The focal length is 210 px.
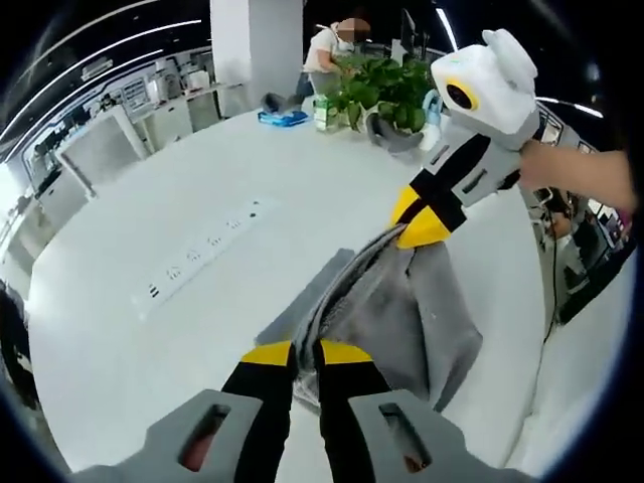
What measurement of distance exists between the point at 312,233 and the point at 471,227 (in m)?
0.32

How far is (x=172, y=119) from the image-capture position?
1660 millimetres

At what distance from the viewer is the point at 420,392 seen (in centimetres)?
15.8

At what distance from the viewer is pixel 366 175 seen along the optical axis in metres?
0.43

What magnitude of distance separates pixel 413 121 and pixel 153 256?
67.1 cm

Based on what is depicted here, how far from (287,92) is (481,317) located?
364.9 centimetres

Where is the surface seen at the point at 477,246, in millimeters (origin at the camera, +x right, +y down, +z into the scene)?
(300, 2, 309)

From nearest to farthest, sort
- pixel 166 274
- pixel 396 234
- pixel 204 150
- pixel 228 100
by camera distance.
pixel 396 234, pixel 166 274, pixel 204 150, pixel 228 100

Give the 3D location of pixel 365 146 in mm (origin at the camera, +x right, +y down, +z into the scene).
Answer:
(142, -276, 540)

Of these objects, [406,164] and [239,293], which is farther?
[406,164]

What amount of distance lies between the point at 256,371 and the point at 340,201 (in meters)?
0.33

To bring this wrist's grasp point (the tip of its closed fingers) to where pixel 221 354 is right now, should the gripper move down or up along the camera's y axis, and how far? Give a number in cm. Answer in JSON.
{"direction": "down", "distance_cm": 7.0}

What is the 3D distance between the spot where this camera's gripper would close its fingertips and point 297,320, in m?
0.10

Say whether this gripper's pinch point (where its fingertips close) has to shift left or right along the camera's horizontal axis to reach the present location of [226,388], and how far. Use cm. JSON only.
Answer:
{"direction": "left", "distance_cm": 2.9}

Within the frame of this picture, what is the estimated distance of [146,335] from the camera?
0.633 feet

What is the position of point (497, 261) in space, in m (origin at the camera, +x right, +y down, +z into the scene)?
(0.341, 0.030, 0.287)

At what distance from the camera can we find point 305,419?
0.15 meters

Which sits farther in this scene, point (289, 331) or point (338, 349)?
point (289, 331)

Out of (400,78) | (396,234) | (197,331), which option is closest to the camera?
(396,234)

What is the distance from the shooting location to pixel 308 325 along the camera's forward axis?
120 millimetres

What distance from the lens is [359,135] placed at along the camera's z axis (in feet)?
1.97

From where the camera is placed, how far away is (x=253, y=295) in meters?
0.25

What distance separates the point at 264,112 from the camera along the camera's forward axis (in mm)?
666

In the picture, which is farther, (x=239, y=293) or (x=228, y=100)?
(x=228, y=100)

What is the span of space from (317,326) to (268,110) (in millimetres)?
771

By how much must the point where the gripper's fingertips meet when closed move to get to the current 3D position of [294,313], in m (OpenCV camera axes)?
(-0.020, 0.025, 0.102)

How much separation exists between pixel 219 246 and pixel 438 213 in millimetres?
282
